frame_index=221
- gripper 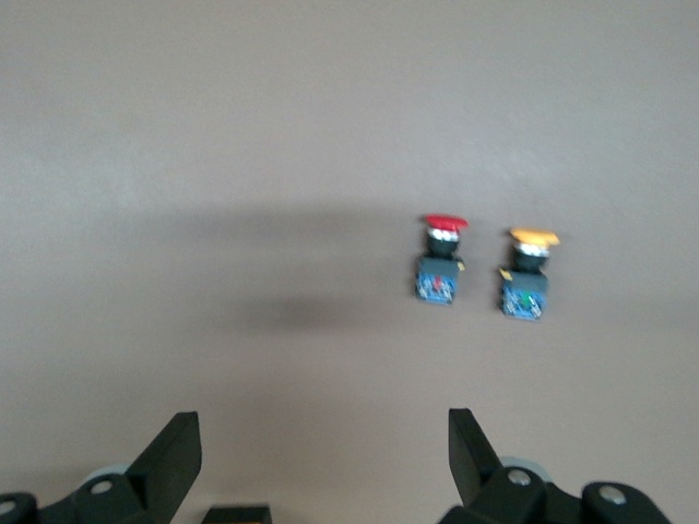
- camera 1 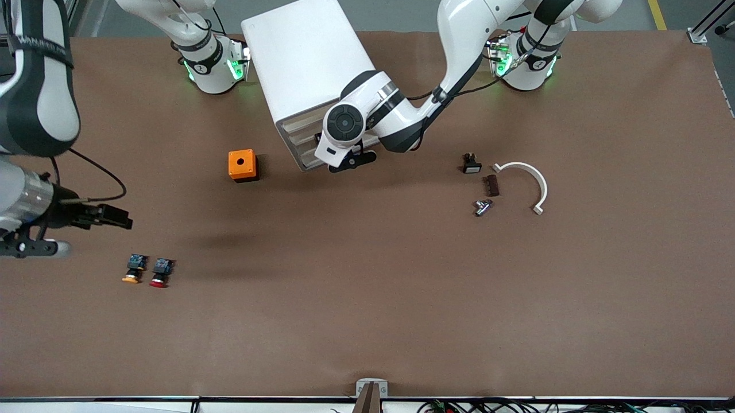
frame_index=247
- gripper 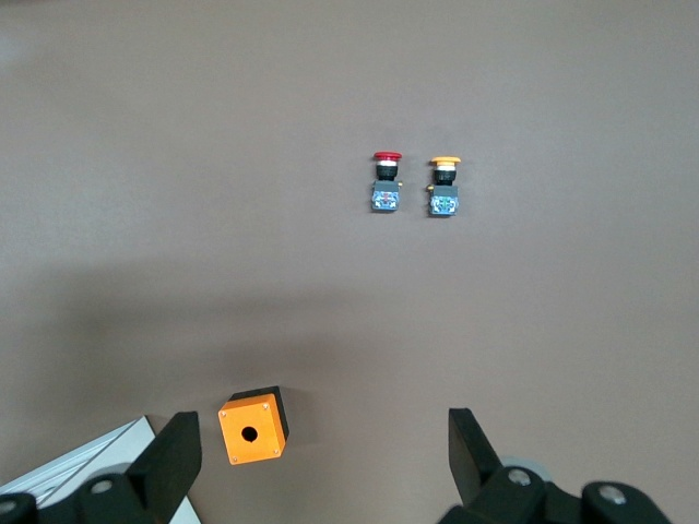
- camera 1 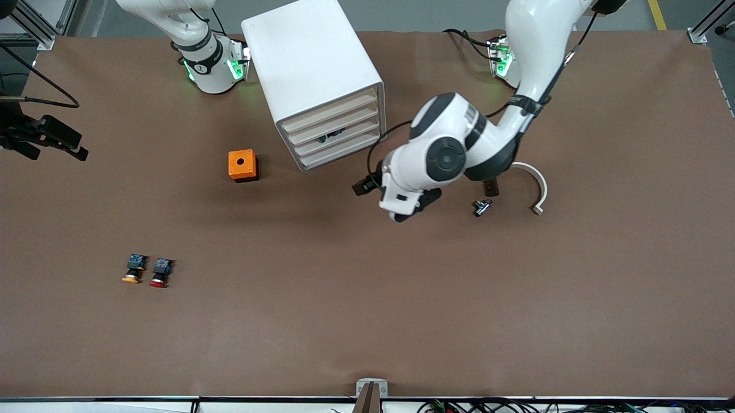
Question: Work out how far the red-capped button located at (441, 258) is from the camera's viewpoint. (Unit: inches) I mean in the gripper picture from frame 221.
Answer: 14.9 inches, roughly.

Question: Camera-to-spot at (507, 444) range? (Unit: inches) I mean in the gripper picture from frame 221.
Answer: Looks like 16.6 inches.

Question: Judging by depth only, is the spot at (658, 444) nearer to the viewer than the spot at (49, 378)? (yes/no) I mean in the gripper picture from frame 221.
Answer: yes

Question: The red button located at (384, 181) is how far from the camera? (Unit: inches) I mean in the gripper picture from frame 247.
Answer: Around 22.2 inches.

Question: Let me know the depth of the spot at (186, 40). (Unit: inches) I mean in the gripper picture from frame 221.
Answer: It's about 15.4 inches away.

